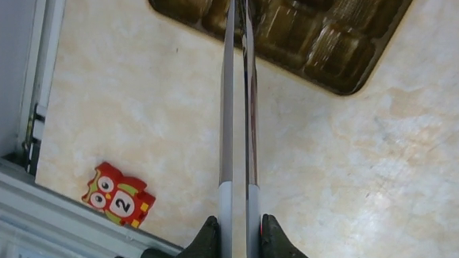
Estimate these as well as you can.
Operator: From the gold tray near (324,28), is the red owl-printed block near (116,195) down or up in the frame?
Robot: Down
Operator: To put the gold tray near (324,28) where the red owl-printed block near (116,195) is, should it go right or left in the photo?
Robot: Left
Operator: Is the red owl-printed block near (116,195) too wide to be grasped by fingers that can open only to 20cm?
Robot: Nope
